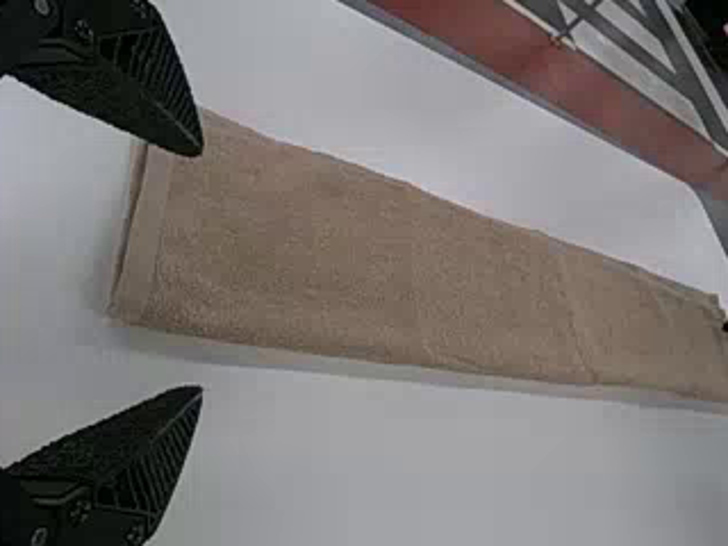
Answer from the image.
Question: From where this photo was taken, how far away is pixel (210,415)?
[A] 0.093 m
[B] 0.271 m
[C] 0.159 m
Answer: B

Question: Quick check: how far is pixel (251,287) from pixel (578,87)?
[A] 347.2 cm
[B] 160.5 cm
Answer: A

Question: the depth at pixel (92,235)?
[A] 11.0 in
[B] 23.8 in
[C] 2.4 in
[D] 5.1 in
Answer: A

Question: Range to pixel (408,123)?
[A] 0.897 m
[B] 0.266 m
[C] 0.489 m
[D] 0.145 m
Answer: C

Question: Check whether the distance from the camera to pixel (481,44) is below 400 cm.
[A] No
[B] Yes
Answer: B

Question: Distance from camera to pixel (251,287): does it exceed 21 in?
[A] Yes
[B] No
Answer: B

